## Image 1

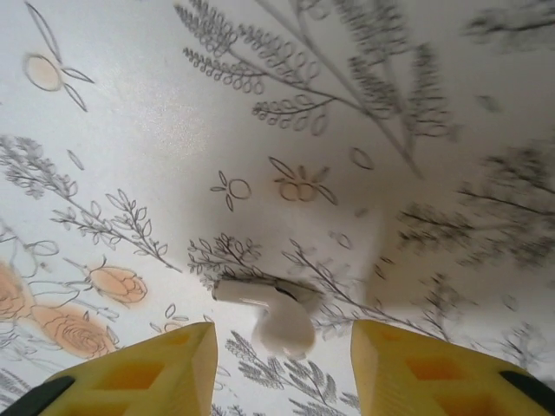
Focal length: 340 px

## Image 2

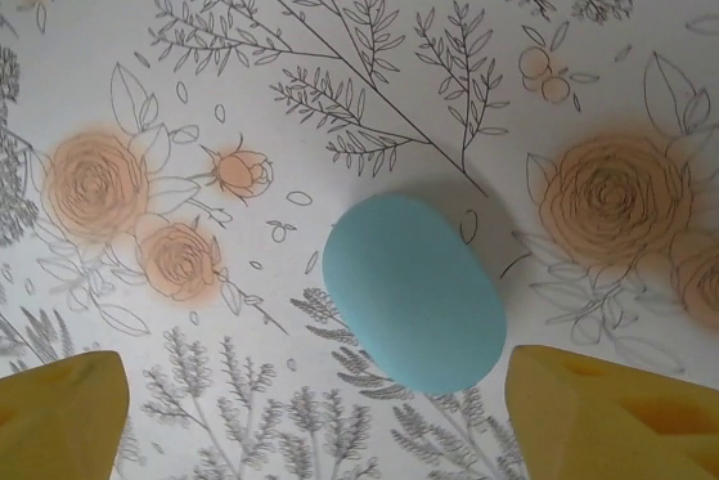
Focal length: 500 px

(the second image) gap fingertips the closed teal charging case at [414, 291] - 5 centimetres
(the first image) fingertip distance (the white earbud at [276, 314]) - 1 centimetre
